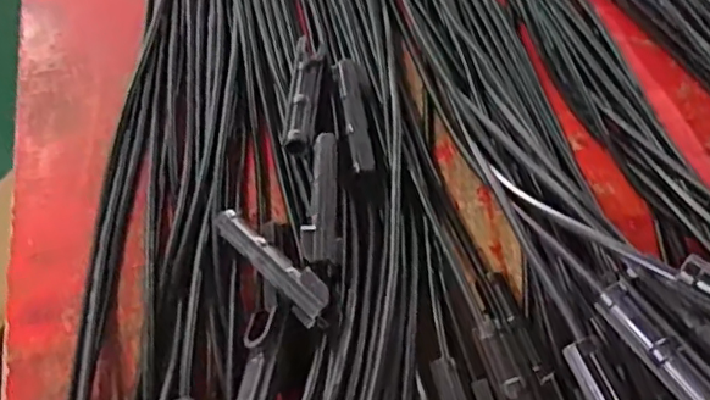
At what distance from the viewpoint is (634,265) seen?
1.664 feet

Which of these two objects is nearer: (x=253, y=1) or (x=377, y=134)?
(x=377, y=134)

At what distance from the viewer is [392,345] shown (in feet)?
1.789

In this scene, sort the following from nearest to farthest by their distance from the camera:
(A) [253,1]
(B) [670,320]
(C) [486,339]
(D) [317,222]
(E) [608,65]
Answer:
(B) [670,320]
(C) [486,339]
(D) [317,222]
(E) [608,65]
(A) [253,1]

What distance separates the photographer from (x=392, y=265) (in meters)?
0.603

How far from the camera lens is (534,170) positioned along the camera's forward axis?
624 mm

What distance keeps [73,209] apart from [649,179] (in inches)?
22.08

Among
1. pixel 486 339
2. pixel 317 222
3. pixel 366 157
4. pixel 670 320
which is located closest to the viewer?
pixel 670 320

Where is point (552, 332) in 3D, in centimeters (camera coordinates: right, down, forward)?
(16.1, 10.8, 55.9)

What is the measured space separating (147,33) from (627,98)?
534 mm

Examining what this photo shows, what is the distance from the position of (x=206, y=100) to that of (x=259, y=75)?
0.212 ft

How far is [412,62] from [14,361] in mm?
491

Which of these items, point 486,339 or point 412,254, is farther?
point 412,254

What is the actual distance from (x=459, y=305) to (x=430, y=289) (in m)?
0.028

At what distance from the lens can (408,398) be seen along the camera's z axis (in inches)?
20.34

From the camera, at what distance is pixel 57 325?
0.606m

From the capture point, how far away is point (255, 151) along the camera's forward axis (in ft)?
2.288

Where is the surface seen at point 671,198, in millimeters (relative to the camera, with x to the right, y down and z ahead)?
(289, -2, 627)

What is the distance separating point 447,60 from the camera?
748 millimetres

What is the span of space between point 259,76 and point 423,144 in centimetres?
19.6

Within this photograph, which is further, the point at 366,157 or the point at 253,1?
the point at 253,1

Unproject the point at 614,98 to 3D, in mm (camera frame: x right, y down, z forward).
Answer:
(269, -106, 711)

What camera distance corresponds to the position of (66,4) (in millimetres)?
822
